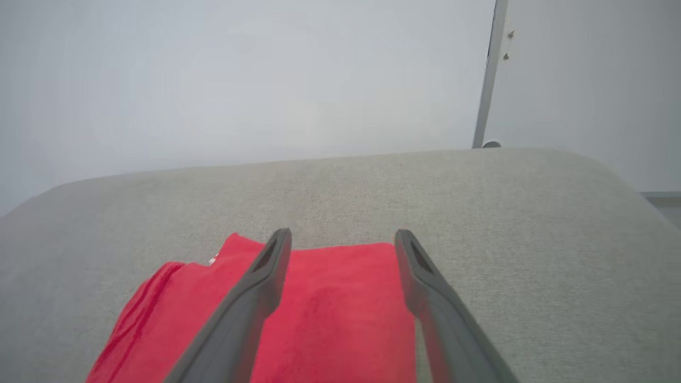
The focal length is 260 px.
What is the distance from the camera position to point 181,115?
614 mm

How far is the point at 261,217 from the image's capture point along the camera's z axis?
12.43 inches

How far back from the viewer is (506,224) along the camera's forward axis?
26.1cm

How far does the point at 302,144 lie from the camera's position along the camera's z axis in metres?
0.626

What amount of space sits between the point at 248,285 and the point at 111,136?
2.774ft

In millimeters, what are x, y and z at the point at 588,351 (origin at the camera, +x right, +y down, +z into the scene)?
(167, 107, 166)

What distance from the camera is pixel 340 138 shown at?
0.604 meters

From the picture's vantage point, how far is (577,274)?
0.683 ft

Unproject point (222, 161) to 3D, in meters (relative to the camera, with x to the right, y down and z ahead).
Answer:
(-0.307, -0.079, 0.681)

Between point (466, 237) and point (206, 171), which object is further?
point (206, 171)

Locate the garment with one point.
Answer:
(330,314)

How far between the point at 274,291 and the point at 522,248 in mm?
243

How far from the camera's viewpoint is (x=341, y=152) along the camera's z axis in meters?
0.624

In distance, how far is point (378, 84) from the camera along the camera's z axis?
0.525 metres

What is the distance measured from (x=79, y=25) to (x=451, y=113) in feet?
2.603

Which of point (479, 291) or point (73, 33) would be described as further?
point (73, 33)

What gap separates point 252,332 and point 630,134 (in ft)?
2.741
